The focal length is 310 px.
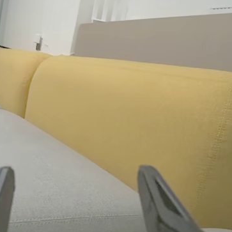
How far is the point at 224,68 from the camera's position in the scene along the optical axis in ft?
3.56

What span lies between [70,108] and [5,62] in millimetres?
882

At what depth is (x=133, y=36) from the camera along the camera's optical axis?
4.844 ft

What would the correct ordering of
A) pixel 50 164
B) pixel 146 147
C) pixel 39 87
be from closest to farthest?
pixel 50 164 < pixel 146 147 < pixel 39 87

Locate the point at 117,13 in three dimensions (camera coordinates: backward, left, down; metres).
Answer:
(-2.016, -0.001, -0.625)

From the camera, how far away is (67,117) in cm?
120.4

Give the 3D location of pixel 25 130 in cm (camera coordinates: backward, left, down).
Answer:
(-106.7, 31.5, 5.0)

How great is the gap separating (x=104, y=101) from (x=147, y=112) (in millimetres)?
208

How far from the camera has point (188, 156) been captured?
0.74 meters

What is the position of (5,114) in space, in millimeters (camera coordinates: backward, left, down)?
(-1301, 473, -8)

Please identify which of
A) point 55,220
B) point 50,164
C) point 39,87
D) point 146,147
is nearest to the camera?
point 55,220

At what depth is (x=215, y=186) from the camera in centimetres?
72.8

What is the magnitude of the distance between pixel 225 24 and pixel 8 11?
2431mm

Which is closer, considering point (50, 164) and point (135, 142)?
point (50, 164)

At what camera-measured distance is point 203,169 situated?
28.50 inches

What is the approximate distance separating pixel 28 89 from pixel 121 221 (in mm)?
1150

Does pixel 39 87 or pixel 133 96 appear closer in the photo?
pixel 133 96

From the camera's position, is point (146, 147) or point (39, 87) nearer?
point (146, 147)

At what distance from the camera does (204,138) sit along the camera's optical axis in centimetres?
72.8

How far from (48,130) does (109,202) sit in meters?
0.73

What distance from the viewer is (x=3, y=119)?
3.778 feet

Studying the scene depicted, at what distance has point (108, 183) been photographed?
0.75 m

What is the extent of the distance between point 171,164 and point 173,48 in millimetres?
634
